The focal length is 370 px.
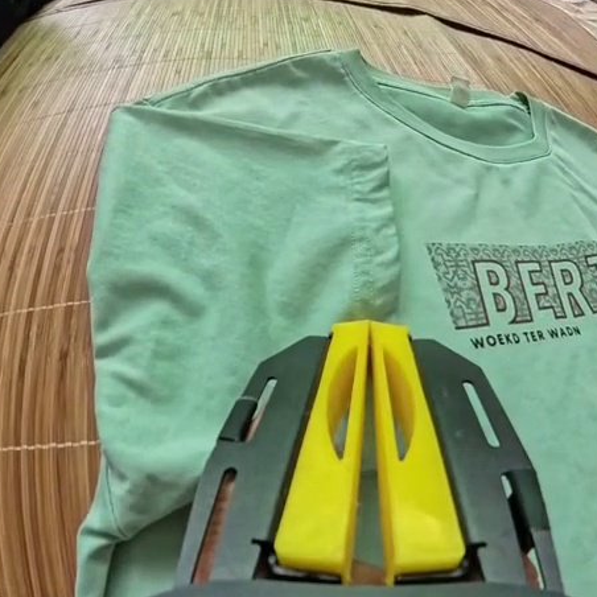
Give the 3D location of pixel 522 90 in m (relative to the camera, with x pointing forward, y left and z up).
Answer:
(0.407, -0.290, 0.296)

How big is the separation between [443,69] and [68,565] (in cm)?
55.8

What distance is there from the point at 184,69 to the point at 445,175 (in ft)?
0.878

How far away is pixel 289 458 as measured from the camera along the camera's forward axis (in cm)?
7.6

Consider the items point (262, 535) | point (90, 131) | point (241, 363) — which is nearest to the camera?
point (262, 535)

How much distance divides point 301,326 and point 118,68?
0.339 metres

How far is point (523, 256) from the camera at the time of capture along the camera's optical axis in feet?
0.808

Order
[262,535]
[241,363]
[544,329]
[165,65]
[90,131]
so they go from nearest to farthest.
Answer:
[262,535]
[241,363]
[544,329]
[90,131]
[165,65]

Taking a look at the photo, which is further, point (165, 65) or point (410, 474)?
point (165, 65)

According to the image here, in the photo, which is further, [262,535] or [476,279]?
[476,279]

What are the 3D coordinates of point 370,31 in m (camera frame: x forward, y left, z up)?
(0.417, -0.079, 0.354)

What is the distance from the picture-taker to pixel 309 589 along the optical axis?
47 mm

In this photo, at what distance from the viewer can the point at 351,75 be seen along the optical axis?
0.323 metres

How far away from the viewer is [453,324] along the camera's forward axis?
0.689 ft

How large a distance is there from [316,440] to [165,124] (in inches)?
10.51

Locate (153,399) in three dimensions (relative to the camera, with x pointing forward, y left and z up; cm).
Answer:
(16.4, 6.8, -4.5)

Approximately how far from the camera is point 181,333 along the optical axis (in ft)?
0.604

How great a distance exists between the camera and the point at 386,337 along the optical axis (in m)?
0.114

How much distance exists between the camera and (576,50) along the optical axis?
1.984ft

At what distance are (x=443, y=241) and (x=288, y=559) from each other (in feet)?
0.754

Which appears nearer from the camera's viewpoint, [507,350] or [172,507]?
[172,507]

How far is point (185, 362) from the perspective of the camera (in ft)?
0.581

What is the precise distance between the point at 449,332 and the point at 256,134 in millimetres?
198
